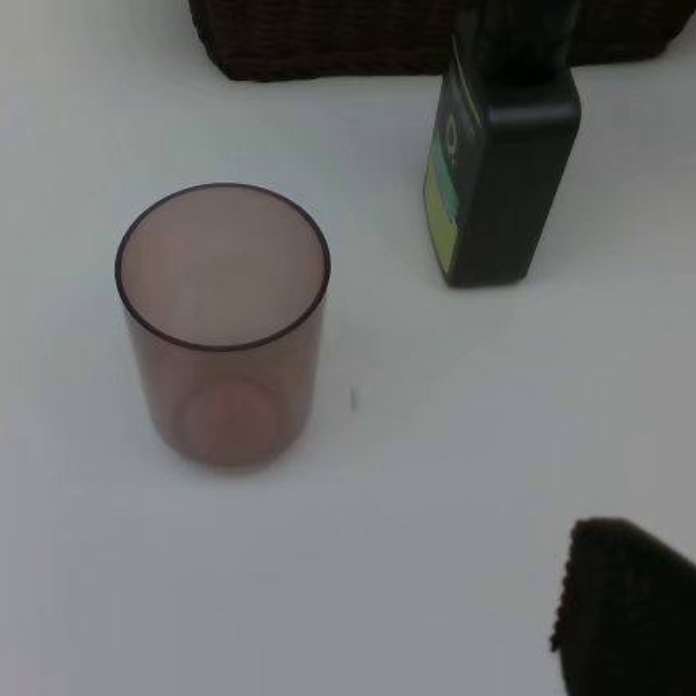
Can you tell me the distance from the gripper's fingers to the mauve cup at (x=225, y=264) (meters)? approximately 0.243 meters
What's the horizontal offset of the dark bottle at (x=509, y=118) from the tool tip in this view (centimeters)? 10.1 centimeters to the right
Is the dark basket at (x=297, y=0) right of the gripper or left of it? right
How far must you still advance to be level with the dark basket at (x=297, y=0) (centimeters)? approximately 39.3 centimeters
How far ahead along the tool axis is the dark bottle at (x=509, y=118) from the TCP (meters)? approximately 0.253 meters
